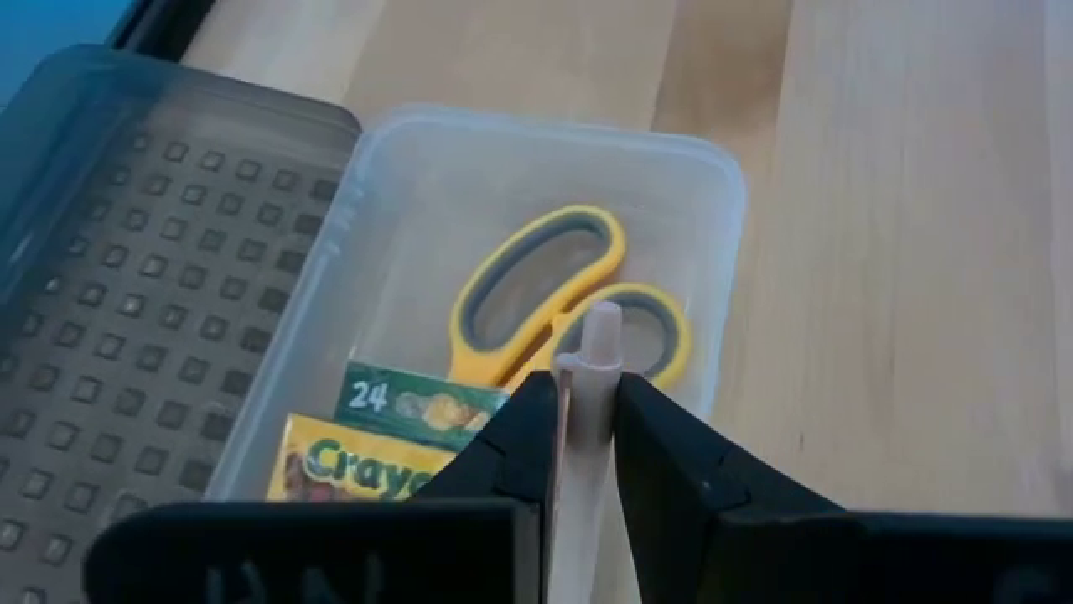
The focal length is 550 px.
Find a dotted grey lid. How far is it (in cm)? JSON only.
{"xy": [173, 170], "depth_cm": 23.2}
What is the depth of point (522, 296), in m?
0.19
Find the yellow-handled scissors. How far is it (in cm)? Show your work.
Location: (490, 366)
Opposite edges: (456, 300), (669, 295)
Size in the image = √((669 − 456)² + (300 − 295)²) = 213 px
Physical size ≈ 7.3 cm
Depth = focal length × physical size / size in the image = 550 × 7.3 / 213 = 18.8 cm
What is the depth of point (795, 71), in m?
0.22
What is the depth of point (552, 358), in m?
0.18
